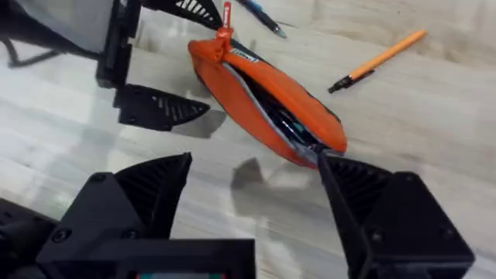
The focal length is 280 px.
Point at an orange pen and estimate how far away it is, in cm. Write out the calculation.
Pixel: (364, 70)
Endpoints: (331, 92), (425, 30)
Span in the image = sqrt((425 - 331)^2 + (92 - 30)^2) = 113 px
Real span ≈ 14.3 cm
Distance = focal length * real span / span in the image = 280 * 14.3 / 113 = 35.4 cm
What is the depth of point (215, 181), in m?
0.40
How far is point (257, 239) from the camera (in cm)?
38.6
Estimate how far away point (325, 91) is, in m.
0.39
